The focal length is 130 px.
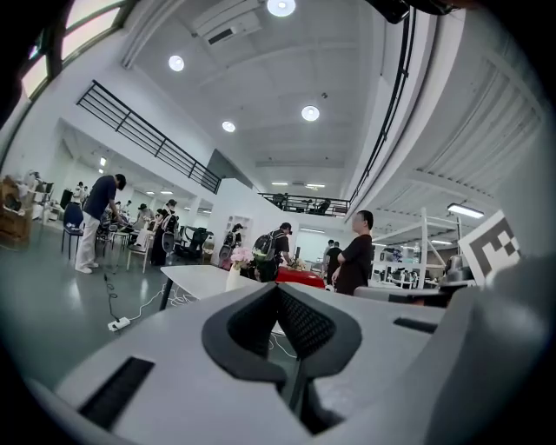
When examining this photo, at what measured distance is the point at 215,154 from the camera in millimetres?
5213

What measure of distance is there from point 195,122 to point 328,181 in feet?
24.55

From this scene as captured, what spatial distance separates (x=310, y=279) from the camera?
1.83m

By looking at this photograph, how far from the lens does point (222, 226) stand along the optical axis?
4697 millimetres

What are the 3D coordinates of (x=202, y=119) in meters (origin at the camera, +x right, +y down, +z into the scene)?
(-2.895, -4.010, 4.008)

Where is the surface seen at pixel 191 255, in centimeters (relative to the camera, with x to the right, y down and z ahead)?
(-250.6, 101.6, 343.0)

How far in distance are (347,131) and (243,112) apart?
4134 mm

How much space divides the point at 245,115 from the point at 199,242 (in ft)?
16.57

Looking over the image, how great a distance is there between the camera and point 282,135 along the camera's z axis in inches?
203.44

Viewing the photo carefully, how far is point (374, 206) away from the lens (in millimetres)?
2536

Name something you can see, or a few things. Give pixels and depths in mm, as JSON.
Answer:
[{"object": "flowers", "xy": [240, 254], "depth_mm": 776}]

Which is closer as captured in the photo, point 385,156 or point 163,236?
point 385,156

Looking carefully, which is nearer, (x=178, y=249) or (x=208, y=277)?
(x=208, y=277)

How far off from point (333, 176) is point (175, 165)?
7.57 meters

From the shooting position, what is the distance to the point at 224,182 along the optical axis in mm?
5450

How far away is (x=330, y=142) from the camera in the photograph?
4903 mm

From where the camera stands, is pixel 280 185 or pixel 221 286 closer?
pixel 221 286

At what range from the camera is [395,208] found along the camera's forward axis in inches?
110.78
